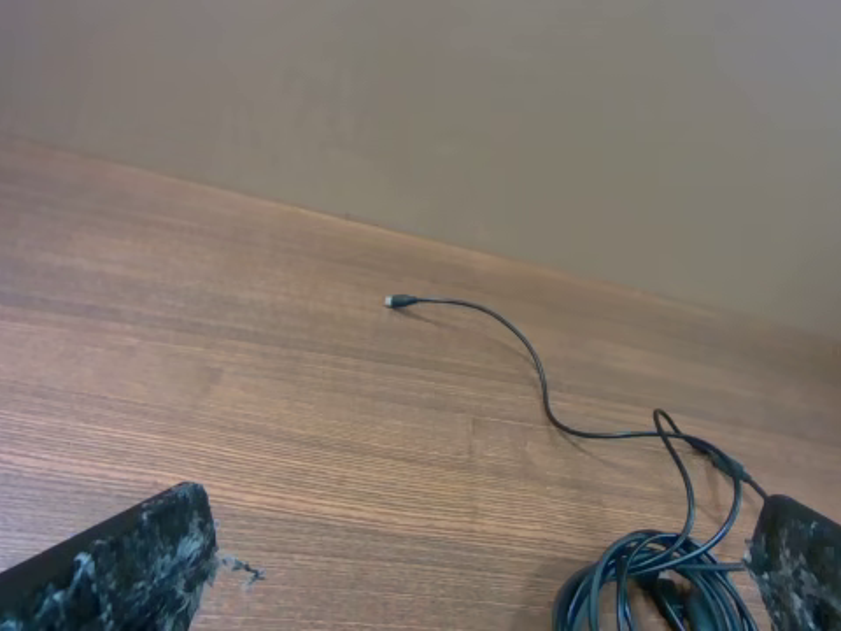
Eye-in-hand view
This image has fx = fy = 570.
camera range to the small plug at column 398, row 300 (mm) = 481
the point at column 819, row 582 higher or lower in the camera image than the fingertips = lower
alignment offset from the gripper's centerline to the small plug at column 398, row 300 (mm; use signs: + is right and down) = -79, 127
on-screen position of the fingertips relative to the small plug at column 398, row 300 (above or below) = below
